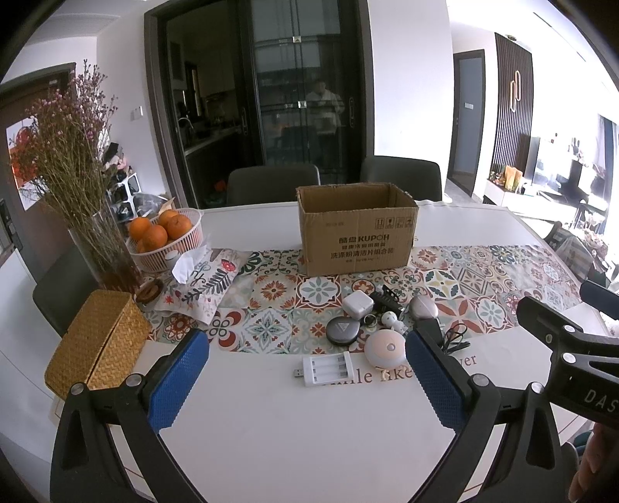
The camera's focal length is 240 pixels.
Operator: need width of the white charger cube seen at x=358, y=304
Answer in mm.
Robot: I'd say 50 millimetres.
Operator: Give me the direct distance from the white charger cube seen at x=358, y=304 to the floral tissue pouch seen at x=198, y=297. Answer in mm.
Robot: 292 millimetres
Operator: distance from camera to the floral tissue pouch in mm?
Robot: Around 408 millimetres.
